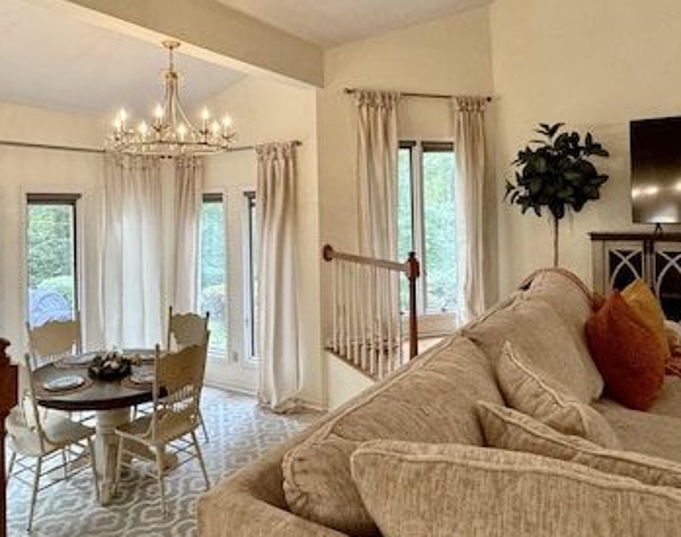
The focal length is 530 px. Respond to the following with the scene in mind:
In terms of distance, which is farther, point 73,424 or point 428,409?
point 73,424

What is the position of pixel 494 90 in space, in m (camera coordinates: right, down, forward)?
(1.46, -1.71, 4.90)

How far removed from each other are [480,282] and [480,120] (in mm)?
1474

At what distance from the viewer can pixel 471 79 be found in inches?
189

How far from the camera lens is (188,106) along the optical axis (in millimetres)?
5112

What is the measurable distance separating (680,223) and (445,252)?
1.86 m

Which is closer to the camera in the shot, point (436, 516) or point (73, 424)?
point (436, 516)

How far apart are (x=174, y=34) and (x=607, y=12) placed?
3547 millimetres

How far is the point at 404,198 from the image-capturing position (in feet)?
16.0

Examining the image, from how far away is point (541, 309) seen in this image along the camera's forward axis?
222cm

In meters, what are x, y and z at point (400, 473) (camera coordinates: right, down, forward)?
(0.10, 0.34, 0.95)

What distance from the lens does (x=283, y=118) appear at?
15.3 feet

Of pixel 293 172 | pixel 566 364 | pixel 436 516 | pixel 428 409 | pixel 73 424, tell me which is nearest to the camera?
pixel 436 516

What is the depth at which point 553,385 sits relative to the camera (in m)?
1.53

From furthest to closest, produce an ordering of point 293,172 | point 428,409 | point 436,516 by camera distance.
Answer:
point 293,172 > point 428,409 > point 436,516

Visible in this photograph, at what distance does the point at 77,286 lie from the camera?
5045 mm

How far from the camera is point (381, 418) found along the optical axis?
1.20 metres

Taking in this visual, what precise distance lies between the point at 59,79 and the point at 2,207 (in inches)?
47.5

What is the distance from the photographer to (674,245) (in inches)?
155

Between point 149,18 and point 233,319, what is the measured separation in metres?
3.16

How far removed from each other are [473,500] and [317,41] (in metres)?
4.15

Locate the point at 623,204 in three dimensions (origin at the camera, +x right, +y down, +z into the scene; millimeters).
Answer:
(2345, -561, 4414)

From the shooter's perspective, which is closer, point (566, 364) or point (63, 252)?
point (566, 364)
